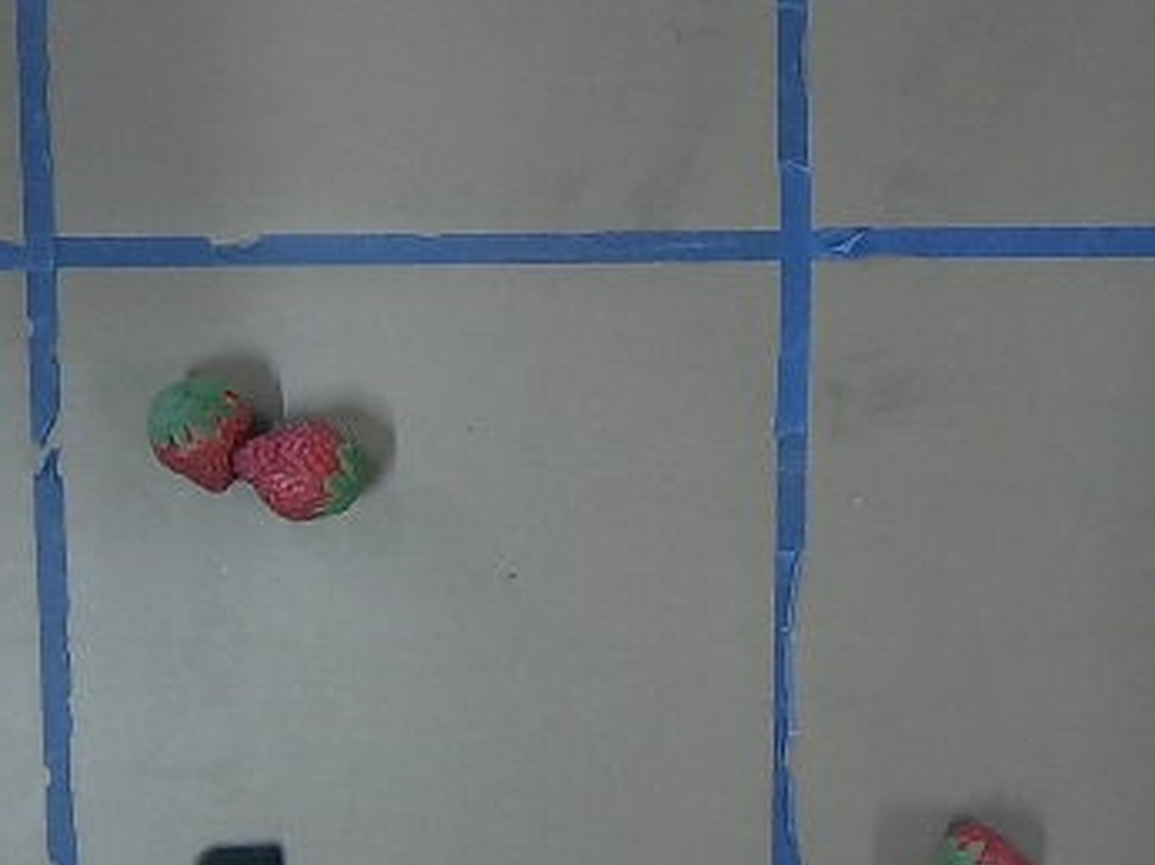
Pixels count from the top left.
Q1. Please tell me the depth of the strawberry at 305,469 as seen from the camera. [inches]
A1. 18.7

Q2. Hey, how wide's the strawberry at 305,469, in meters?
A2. 0.030

